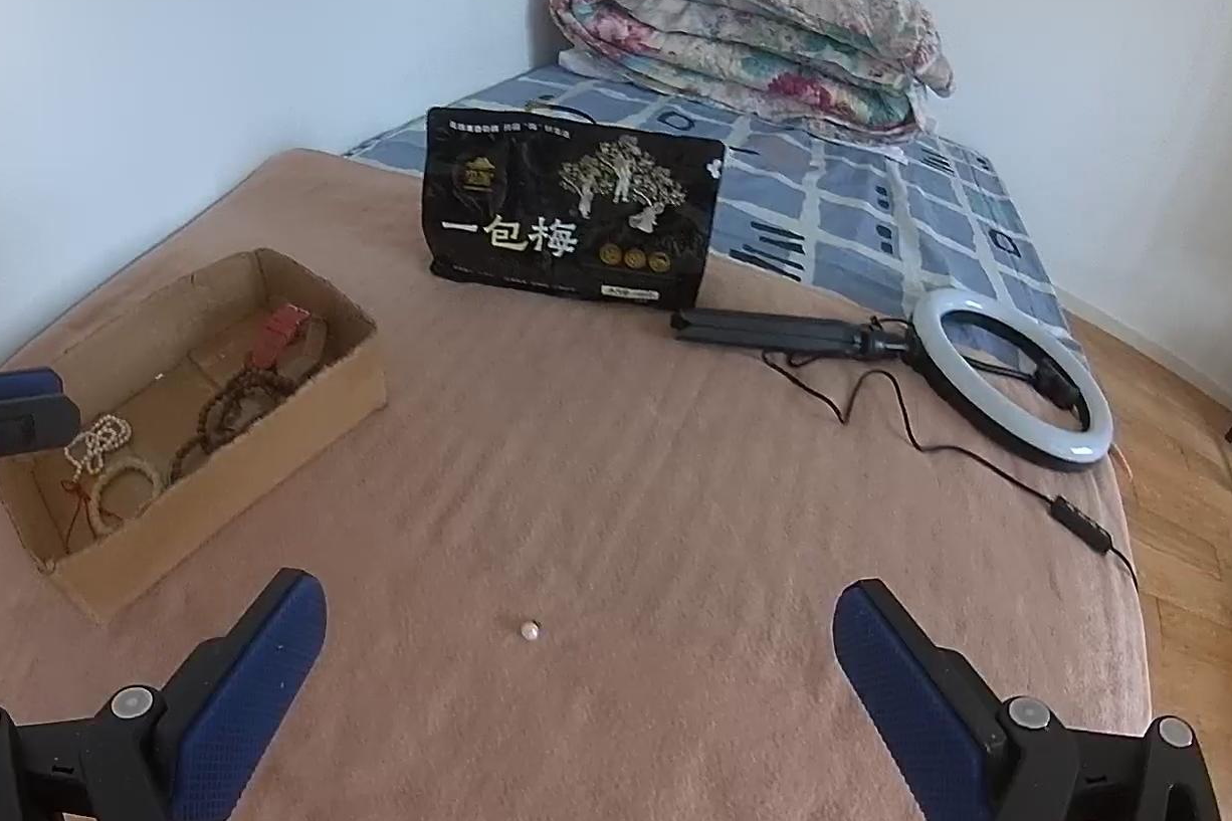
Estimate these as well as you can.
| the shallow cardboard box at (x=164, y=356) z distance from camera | 15.7 inches |
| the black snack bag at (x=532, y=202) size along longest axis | 9.3 inches |
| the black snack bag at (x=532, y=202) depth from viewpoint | 18.9 inches |
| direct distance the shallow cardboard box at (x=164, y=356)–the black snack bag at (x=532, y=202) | 12.5 inches |
